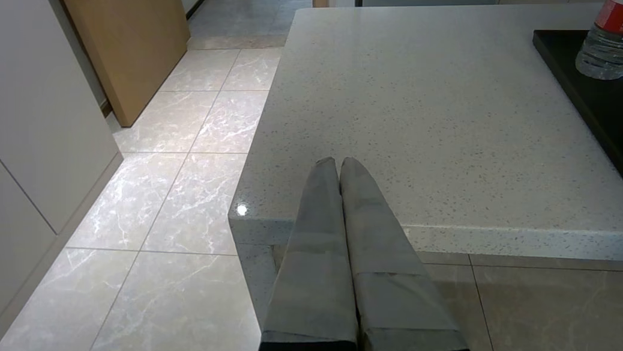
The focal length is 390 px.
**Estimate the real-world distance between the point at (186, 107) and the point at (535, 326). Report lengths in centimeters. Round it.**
202 centimeters.

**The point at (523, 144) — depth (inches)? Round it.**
18 inches.

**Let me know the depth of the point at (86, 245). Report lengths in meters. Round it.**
1.56 meters.

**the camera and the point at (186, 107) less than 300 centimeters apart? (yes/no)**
Yes.

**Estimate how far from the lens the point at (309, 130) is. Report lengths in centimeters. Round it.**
51 centimeters.

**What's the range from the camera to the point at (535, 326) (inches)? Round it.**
47 inches.

